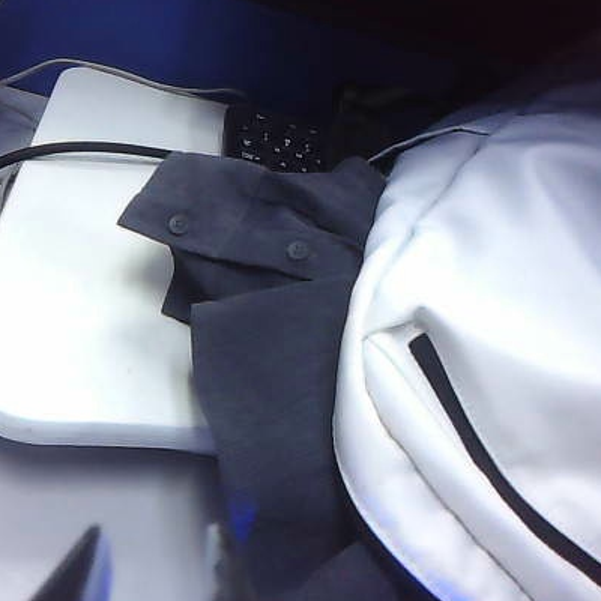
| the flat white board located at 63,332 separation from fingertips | 27.8cm |
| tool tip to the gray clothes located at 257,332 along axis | 18.7cm |
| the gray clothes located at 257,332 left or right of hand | right |
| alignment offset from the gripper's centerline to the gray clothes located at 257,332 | right: 2.2cm and down: 9.8cm |
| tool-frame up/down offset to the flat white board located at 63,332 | down: 13.1cm |
